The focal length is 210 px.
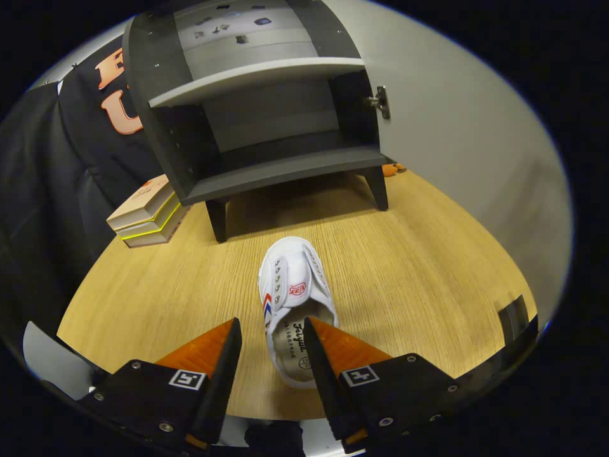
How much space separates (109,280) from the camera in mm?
297

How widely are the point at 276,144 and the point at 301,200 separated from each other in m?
0.16

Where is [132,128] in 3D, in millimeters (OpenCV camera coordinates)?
(-604, -445, 478)

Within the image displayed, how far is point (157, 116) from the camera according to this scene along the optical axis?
19.4 cm

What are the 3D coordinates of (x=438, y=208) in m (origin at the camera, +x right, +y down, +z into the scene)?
(0.278, -0.049, 0.364)

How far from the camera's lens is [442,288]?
22.0 cm

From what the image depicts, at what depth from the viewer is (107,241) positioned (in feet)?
2.02

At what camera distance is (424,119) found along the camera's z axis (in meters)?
0.17

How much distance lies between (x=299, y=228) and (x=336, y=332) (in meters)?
0.25

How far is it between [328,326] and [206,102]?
54.7 cm

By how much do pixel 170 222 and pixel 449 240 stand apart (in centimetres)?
55.4

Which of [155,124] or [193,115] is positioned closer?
[155,124]

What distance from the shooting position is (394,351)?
6.67 inches

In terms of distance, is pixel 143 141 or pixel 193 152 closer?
pixel 193 152

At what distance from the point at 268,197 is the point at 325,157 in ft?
0.68

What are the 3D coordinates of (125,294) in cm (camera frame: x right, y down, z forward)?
(-32.9, 14.1, 26.3)

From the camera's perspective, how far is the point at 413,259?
10.57 inches

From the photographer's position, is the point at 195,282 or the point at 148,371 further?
the point at 195,282

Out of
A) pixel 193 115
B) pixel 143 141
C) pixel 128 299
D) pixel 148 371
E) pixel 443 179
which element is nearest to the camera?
pixel 148 371

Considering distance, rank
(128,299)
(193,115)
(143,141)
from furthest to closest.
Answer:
(143,141) > (193,115) > (128,299)

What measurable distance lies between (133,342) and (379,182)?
1.662ft

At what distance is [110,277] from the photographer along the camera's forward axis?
30.3 cm

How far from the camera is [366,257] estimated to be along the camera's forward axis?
0.29m
